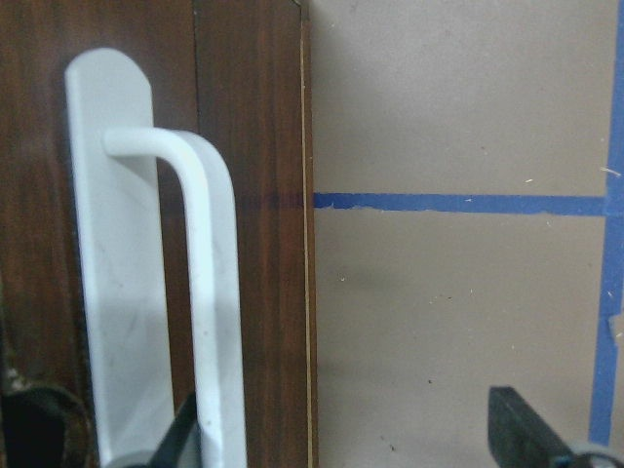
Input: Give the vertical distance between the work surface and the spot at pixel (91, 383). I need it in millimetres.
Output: 174 mm
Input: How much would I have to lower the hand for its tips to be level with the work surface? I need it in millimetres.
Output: 114 mm
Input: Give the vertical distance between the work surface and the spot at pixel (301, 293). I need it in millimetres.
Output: 24 mm
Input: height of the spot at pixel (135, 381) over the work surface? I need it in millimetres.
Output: 163 mm
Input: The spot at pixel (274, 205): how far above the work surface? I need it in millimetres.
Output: 55 mm
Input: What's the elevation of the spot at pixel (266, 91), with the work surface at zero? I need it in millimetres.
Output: 60 mm
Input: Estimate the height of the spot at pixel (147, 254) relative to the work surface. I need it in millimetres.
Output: 155 mm
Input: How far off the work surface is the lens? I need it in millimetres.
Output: 260 mm
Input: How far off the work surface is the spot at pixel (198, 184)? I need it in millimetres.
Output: 165 mm
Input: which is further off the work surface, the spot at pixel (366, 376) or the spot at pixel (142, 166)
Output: The spot at pixel (142, 166)
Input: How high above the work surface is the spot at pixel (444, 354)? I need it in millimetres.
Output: 0 mm
